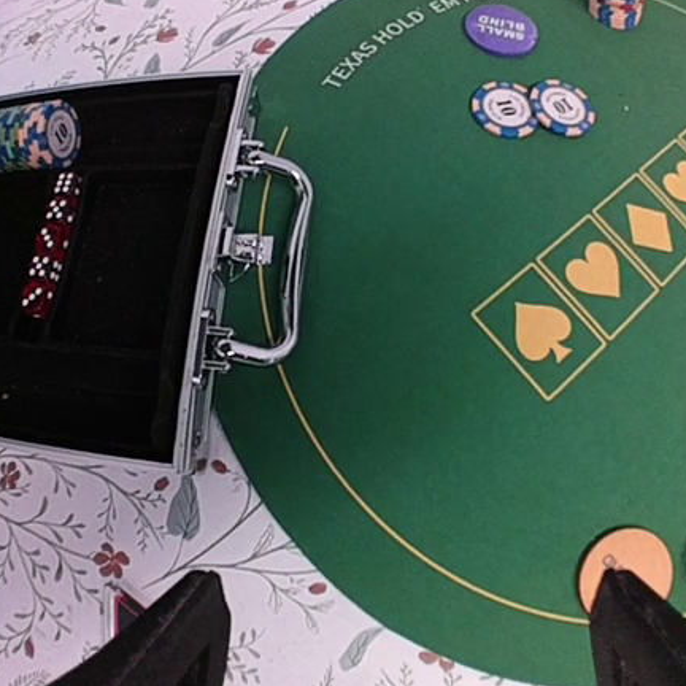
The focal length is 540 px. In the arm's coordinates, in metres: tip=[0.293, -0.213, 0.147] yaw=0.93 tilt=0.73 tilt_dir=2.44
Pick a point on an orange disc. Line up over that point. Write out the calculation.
Orange disc: pixel (637, 550)
Going straight down, the gripper lands at: (394, 532)
Offset right in the picture: about 0.114 m
Offset up in the picture: about -0.014 m
Picture right, in the arm's axes = (cos(yaw), sin(yaw)) = (cos(0.93), sin(0.93)) = (0.598, 0.802)
Picture up, in the arm's axes = (-sin(yaw), cos(yaw)) = (-0.802, 0.598)
Move = offset right * picture right + offset up * picture up = 0.114 * (0.598, 0.802) + (-0.014) * (-0.802, 0.598) = (0.079, 0.083) m
Target = tip + move = (0.293, -0.213) + (0.079, 0.083) = (0.372, -0.130) m
Length of the move = sqrt(0.079^2 + 0.083^2) = 0.115 m
Lined up already (within 0.02 m)? 0.115 >= 0.02, so no
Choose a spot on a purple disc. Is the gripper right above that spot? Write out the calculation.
Purple disc: pixel (499, 29)
Going straight down, the gripper lands at: (394, 532)
Offset right in the picture: about 0.064 m
Offset up in the picture: about 0.290 m
Picture right, in the arm's axes = (cos(yaw), sin(yaw)) = (cos(0.93), sin(0.93)) = (0.598, 0.802)
Picture up, in the arm's axes = (-sin(yaw), cos(yaw)) = (-0.802, 0.598)
Move = offset right * picture right + offset up * picture up = 0.064 * (0.598, 0.802) + 0.290 * (-0.802, 0.598) = (-0.194, 0.225) m
Target = tip + move = (0.293, -0.213) + (-0.194, 0.225) = (0.099, 0.012) m
Length of the move = sqrt((-0.194)^2 + 0.225^2) = 0.297 m
Lined up (within 0.02 m)? 0.297 >= 0.02, so no
